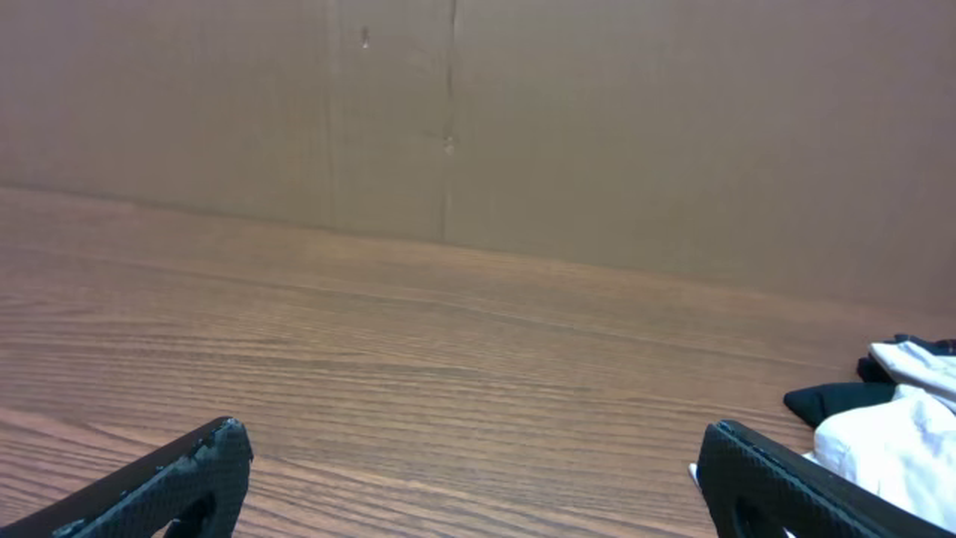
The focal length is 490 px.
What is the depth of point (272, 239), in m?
0.61
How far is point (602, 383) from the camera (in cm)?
40.9
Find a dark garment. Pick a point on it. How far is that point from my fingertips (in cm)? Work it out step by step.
Where the fingertips would meet: at (472, 445), depth ≈ 9.5 cm
Dark garment: at (814, 402), depth ≈ 38.5 cm
Forward = object depth − fingertip depth = 38.5 − 9.5 = 29.0 cm
Right of the fingertips ≈ 27.4 cm
Down from the fingertips ≈ 7.4 cm
Straight-line distance = √(forward² + right² + down²) = √(29.0² + 27.4² + 7.4²) = 40.6 cm
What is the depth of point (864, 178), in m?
0.54
